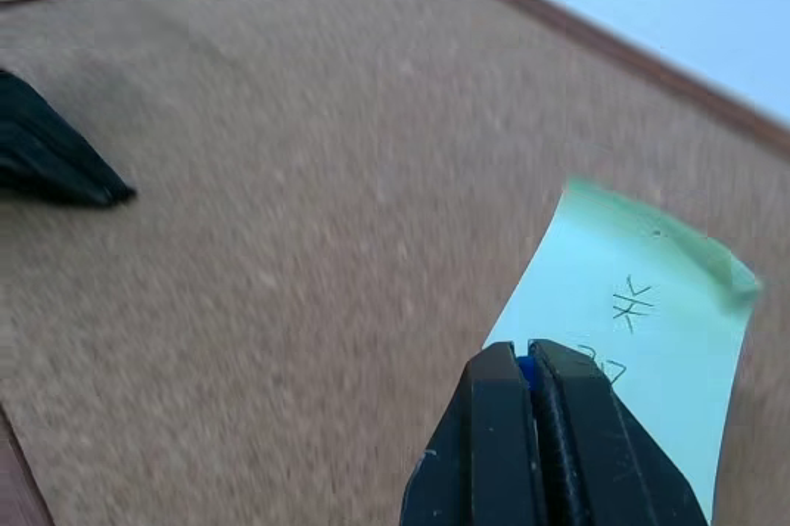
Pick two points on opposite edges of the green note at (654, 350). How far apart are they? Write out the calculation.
Actual size ≈ 5.8 cm
Endpoints: (519, 281), (730, 390)
Size in pixels = √((730 − 519)² + (390 − 281)²) = 237 px
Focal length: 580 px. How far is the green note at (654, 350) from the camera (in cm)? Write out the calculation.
Depth = focal length × actual size / size in pixels = 580 × 5.8 / 237 = 14.2 cm
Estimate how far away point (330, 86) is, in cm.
23.7
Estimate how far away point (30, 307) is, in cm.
15.8
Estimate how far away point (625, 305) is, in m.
0.14
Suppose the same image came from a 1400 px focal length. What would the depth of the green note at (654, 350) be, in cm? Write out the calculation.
Depth = focal length × actual size / size in pixels = 1400 × 5.8 / 237 = 34.3 cm
